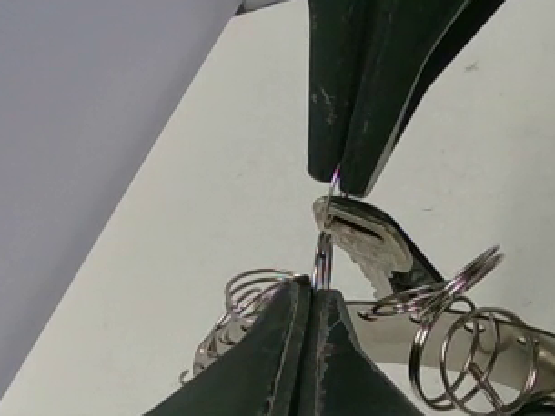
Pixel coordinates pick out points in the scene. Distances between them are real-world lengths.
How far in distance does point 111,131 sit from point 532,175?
1.587ft

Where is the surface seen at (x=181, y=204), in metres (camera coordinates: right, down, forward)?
(-0.092, -0.003, 0.704)

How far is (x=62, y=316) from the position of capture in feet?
2.30

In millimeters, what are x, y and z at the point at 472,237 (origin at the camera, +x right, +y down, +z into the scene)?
(129, 19, 465)

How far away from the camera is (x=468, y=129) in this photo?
1.737 feet

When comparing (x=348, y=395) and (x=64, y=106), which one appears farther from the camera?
(x=64, y=106)

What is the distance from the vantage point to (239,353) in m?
0.10

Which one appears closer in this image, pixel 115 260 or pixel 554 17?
pixel 554 17

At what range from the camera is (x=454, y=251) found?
46.5 centimetres

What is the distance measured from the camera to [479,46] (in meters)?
0.59

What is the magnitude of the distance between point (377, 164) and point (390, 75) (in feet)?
0.07

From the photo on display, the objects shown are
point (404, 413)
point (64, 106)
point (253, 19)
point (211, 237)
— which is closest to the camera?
point (404, 413)

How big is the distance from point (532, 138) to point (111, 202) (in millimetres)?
471

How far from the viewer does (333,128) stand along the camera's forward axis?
0.458 feet

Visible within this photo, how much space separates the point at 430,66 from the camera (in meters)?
0.14

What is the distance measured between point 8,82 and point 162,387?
346mm

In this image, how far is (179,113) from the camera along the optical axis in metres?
0.83
